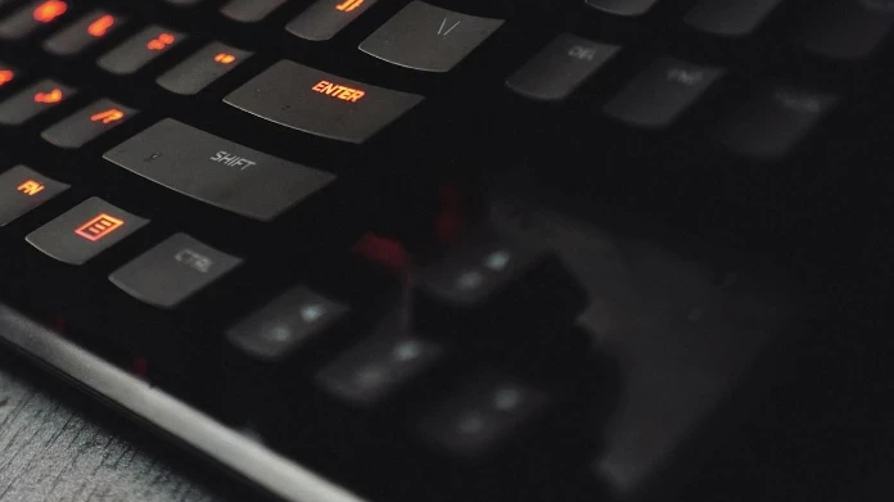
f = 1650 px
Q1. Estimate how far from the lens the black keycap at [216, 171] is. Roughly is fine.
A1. That's 0.33 meters.

